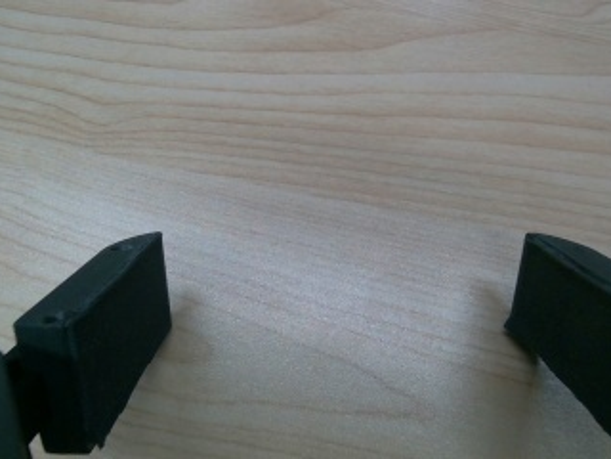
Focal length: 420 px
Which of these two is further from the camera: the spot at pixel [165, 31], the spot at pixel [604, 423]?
spot at pixel [165, 31]
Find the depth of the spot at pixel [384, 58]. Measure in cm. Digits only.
14.4
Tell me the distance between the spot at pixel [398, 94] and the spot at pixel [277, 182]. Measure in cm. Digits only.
5.2
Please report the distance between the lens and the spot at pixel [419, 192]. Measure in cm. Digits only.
11.8
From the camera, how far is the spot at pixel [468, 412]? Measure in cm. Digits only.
9.1
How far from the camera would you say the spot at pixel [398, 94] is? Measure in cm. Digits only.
13.6
